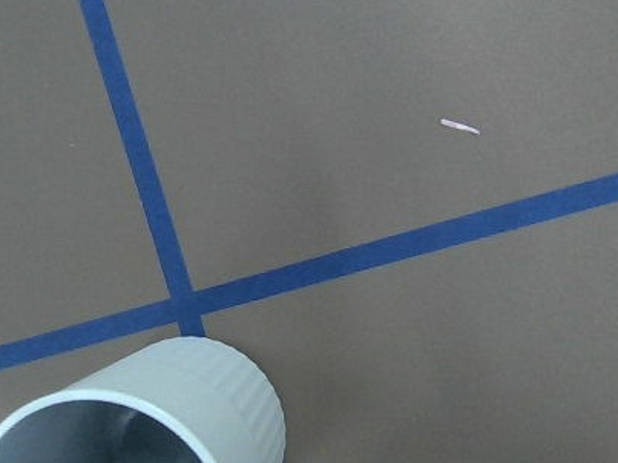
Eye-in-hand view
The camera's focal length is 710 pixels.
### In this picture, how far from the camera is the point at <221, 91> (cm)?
Around 27.9 centimeters.

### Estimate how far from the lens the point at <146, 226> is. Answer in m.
Close to 0.284 meters.

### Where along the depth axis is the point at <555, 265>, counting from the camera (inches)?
10.6 inches.

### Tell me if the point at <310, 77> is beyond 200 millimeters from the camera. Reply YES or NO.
YES

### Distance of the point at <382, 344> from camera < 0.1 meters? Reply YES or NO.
NO

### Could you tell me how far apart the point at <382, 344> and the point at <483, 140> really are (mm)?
It's about 86 millimeters.

